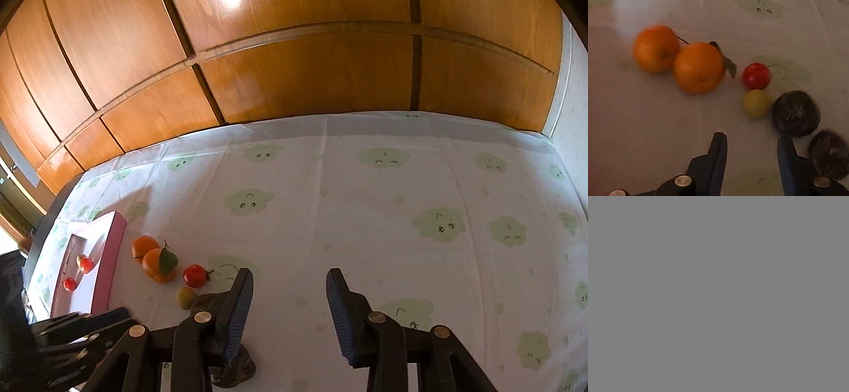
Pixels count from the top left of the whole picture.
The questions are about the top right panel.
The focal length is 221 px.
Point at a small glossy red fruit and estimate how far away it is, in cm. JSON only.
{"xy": [756, 75], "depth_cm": 19.0}
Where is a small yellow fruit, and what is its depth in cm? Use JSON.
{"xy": [755, 103], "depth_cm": 18.1}
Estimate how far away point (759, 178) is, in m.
0.165
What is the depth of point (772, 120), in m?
0.195
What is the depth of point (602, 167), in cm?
12.5
